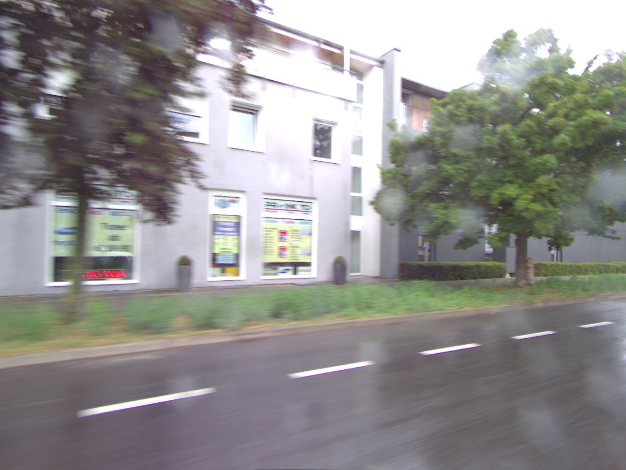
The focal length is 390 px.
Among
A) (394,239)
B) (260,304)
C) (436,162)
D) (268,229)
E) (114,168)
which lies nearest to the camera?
(114,168)

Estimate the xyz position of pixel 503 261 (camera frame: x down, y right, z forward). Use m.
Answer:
(1.27, 9.29, 19.34)

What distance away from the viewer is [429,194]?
42.2 feet

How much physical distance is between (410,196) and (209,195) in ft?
20.7

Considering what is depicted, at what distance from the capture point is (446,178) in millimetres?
10643

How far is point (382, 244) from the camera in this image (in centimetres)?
1729

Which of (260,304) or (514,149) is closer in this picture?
(260,304)

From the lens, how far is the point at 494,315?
315 inches

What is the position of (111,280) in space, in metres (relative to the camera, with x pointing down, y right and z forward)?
(1.23, -5.72, 10.64)

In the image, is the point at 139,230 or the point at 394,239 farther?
the point at 394,239

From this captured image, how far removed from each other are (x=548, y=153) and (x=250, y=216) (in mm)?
8792

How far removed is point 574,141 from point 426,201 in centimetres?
358

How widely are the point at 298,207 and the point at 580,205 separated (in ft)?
28.3

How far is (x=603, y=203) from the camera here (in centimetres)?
1101

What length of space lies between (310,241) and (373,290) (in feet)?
21.5

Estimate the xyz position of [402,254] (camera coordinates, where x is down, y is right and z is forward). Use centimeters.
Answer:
(84, 394, 1725)

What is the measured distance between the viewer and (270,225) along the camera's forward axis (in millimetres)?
13660

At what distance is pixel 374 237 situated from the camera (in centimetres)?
1740

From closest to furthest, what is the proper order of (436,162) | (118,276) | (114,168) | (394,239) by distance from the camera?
1. (114,168)
2. (118,276)
3. (436,162)
4. (394,239)

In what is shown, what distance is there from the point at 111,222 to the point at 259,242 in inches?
184

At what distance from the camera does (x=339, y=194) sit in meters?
15.1

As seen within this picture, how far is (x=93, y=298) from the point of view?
612 cm

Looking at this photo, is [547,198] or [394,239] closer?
[547,198]
